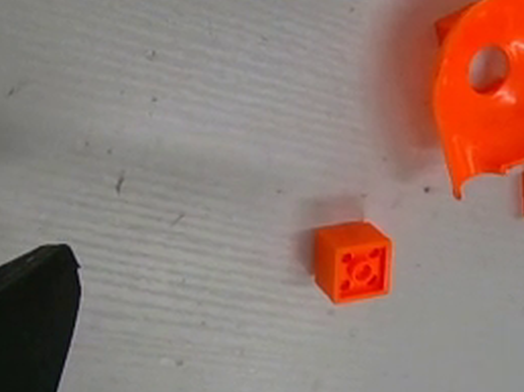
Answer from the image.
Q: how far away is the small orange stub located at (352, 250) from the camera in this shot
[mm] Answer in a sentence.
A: The distance from the camera to the small orange stub located at (352, 250) is 201 mm.
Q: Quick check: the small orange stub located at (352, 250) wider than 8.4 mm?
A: Yes
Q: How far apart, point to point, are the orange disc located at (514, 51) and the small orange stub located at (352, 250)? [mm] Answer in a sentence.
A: The actual distance between the orange disc located at (514, 51) and the small orange stub located at (352, 250) is close to 66 mm.
